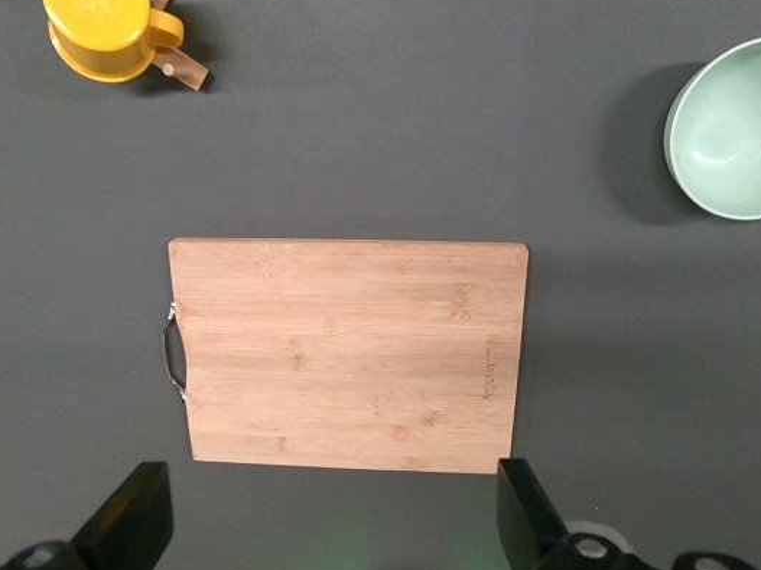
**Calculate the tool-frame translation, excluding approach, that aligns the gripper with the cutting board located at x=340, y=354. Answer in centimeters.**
2.0 cm left; 3.8 cm down

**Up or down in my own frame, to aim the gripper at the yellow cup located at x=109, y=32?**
Up

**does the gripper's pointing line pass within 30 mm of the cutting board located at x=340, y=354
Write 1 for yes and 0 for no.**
0

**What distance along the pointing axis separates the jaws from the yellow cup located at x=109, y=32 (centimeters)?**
Approximately 23.5 cm

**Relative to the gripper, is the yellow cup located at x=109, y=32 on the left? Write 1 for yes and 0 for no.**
1

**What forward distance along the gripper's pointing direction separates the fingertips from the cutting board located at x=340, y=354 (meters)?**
Approximately 0.375 m

